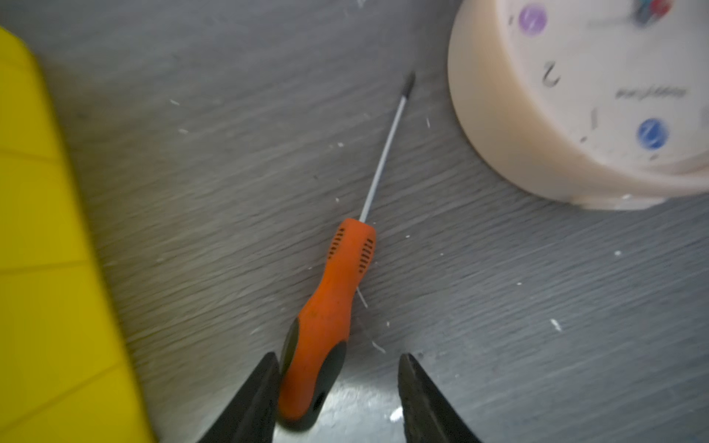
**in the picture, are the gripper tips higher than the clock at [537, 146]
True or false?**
false

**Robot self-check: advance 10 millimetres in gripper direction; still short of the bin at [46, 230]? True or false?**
true

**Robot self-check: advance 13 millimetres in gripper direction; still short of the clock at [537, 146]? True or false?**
true

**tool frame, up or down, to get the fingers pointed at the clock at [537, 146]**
up

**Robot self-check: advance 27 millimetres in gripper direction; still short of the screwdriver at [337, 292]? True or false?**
false

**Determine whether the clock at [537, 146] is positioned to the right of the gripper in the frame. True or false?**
true

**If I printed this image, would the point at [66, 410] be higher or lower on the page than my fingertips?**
lower

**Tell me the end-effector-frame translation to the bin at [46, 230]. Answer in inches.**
4.8 left, 1.5 up and 1.2 forward

